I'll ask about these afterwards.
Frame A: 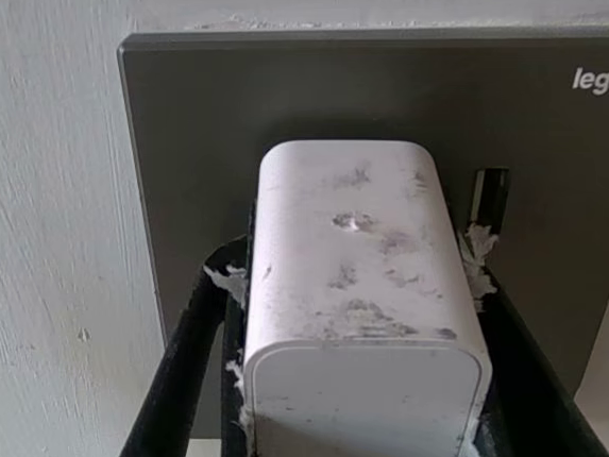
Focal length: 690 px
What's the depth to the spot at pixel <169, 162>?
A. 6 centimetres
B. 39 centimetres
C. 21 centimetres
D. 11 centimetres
D. 11 centimetres
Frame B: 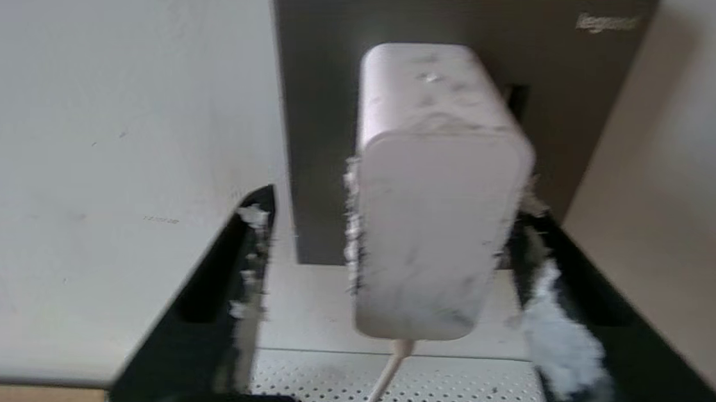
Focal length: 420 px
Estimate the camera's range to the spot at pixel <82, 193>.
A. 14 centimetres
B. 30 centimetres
A. 14 centimetres
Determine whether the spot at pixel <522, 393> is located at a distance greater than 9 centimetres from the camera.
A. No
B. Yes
B. Yes
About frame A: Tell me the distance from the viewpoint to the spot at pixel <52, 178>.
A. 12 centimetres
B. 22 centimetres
A. 12 centimetres
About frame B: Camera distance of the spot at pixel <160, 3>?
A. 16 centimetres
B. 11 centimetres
B. 11 centimetres
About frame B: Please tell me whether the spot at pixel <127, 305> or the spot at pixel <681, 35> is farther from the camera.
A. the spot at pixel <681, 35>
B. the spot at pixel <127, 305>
B. the spot at pixel <127, 305>
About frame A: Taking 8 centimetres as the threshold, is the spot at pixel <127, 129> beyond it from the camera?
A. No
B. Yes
B. Yes
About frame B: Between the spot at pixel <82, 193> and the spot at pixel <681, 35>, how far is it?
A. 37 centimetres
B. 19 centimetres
B. 19 centimetres
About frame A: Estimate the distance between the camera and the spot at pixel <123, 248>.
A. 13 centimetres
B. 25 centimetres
A. 13 centimetres
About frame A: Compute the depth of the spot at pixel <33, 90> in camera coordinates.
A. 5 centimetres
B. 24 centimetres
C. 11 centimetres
C. 11 centimetres
